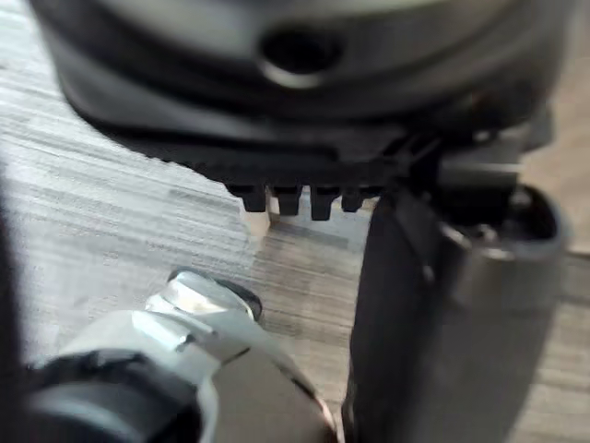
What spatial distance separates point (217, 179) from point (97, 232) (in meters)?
0.64

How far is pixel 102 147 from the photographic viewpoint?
57.1cm

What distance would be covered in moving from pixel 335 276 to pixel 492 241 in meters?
0.56

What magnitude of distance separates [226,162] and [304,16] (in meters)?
0.03

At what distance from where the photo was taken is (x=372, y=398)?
0.208 ft

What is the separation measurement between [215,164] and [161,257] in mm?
581

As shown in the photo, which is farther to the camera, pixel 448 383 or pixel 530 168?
pixel 530 168

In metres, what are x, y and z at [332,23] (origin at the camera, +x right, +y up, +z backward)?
(0.004, 0.033, -0.043)

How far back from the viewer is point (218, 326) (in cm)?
18.7

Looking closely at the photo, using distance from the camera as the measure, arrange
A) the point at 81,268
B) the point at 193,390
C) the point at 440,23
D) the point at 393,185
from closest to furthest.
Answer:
1. the point at 440,23
2. the point at 393,185
3. the point at 193,390
4. the point at 81,268

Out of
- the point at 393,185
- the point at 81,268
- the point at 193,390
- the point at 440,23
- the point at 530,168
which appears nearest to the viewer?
the point at 440,23

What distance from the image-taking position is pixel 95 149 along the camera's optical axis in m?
0.57

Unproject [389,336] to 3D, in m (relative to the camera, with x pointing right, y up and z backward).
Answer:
(0.017, -0.021, -0.057)

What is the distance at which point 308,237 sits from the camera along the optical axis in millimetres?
601

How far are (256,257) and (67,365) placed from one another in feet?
1.69

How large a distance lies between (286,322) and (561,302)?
66.1 centimetres

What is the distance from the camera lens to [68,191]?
1.835 feet

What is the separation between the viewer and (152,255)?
1.862 ft

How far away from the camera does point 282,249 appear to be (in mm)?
594

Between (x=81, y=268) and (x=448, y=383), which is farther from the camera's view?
(x=81, y=268)

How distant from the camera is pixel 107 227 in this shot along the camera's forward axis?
0.56 metres

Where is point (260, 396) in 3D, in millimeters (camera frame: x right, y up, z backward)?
(-19, -63, -108)

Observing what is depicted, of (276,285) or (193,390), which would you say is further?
(276,285)
